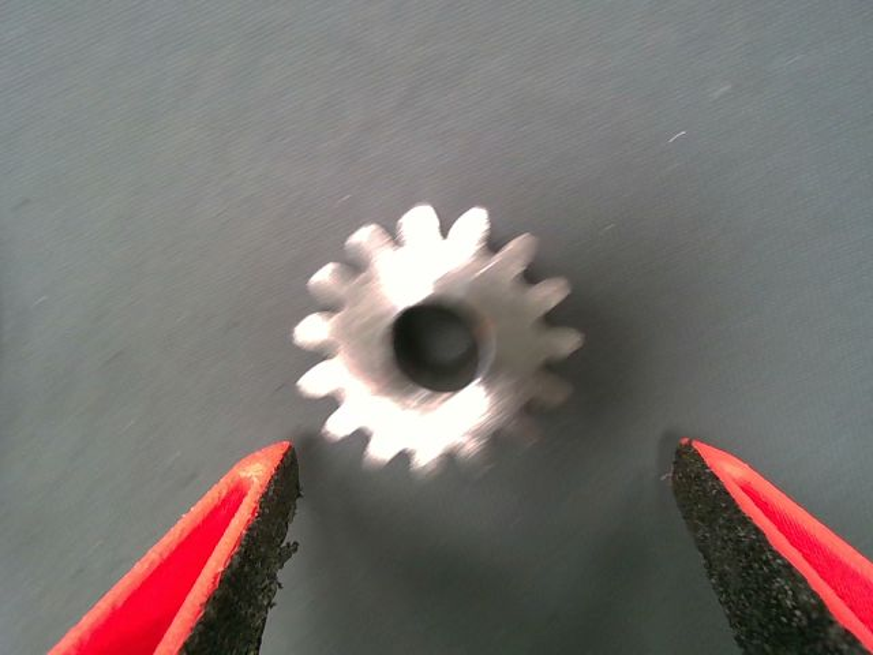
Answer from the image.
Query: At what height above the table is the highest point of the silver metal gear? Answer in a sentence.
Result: It reaches 2.4 cm.
